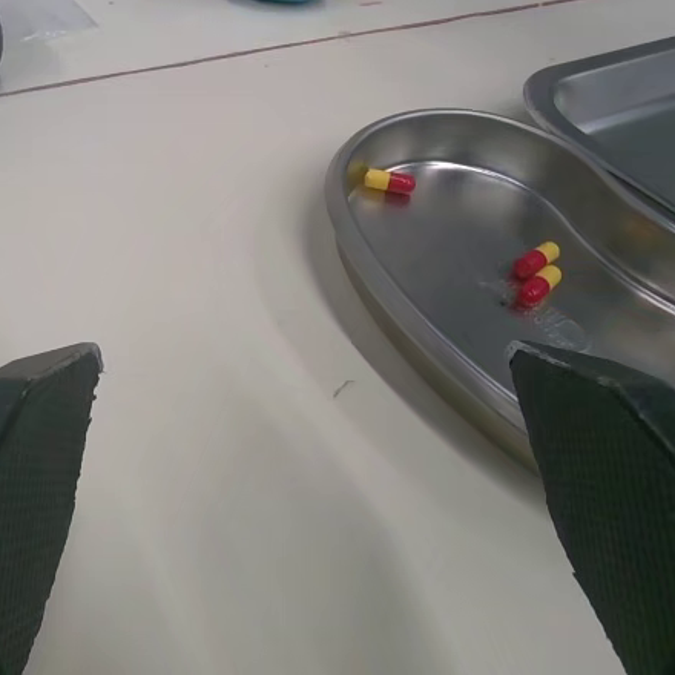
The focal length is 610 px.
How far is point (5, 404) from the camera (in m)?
0.071
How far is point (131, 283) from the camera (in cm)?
18.6
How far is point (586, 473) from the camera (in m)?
0.079
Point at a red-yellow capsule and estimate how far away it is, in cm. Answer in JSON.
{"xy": [396, 183], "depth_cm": 23.1}
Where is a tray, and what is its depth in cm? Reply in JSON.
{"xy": [648, 299], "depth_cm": 20.6}
